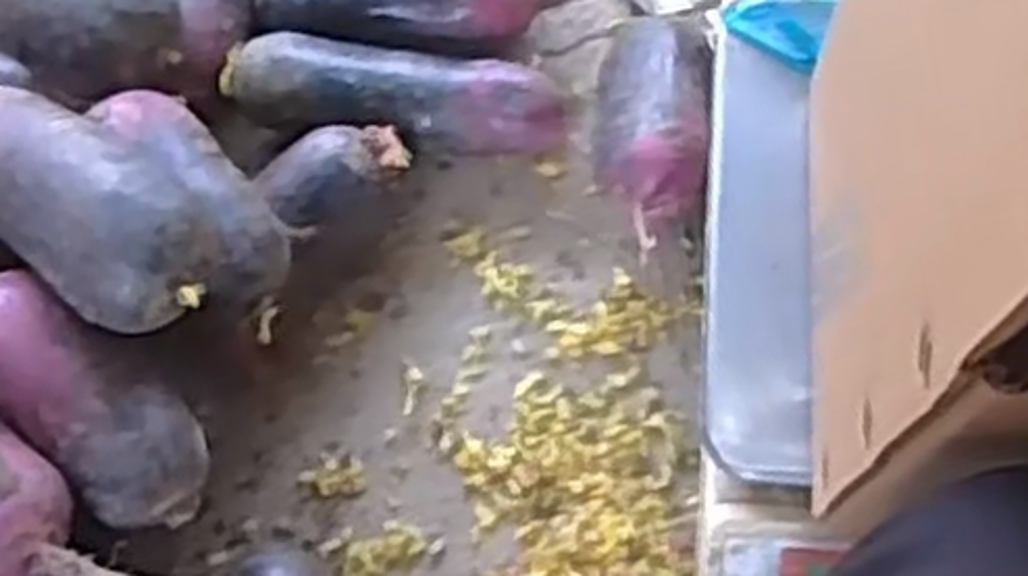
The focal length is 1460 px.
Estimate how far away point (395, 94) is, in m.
0.727
